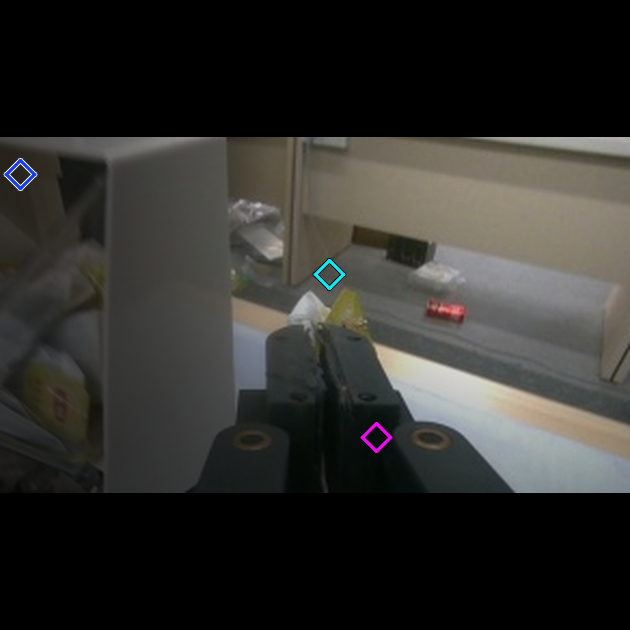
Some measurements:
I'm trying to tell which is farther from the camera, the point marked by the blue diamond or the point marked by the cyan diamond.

I think the point marked by the cyan diamond.

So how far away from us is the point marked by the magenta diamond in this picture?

Depth: 7.8 centimetres.

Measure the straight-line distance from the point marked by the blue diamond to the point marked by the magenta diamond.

It's about 26.0 centimetres.

